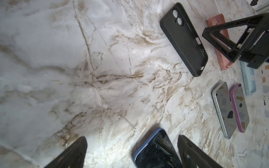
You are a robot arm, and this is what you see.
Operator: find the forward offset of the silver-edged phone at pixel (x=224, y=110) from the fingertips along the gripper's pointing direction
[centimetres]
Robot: ~14.2 cm
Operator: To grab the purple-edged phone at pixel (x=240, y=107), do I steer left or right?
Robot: right
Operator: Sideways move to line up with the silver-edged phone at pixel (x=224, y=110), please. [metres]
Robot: 0.255 m to the right
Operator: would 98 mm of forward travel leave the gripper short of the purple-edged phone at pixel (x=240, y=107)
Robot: yes
